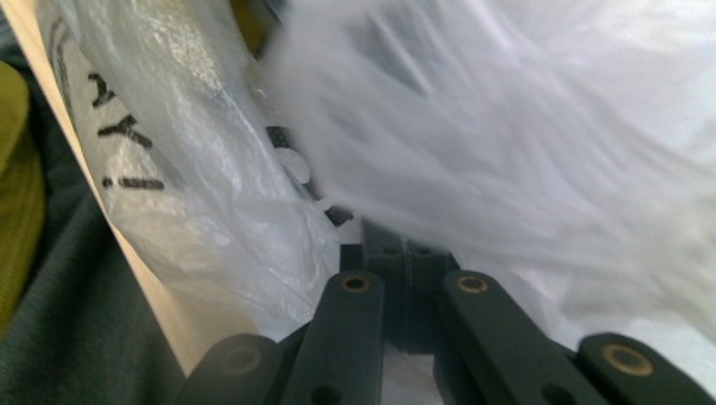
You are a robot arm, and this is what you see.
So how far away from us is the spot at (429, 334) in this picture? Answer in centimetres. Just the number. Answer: 8.1
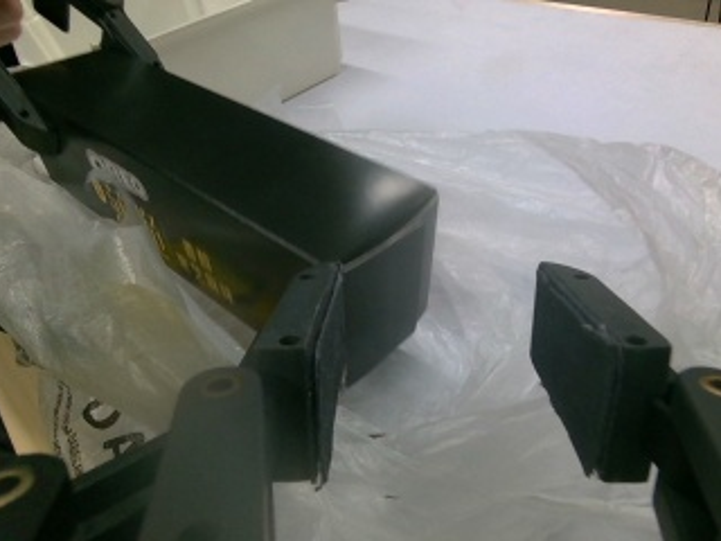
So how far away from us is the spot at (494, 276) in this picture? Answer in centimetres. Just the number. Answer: 22.3
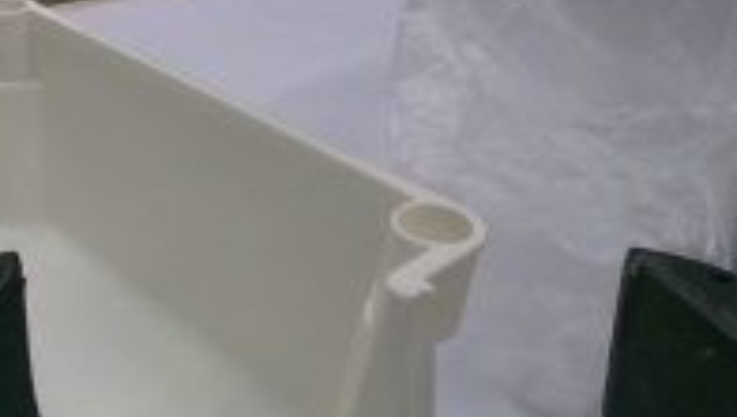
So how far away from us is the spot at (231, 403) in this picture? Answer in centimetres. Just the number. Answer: 22.2
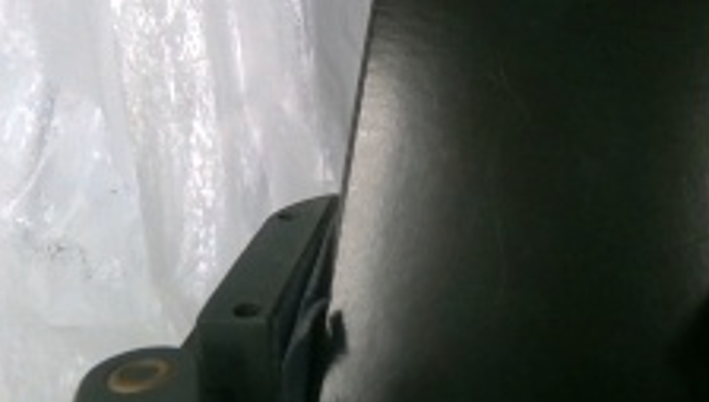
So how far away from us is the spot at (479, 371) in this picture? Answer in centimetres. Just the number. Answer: 7.3
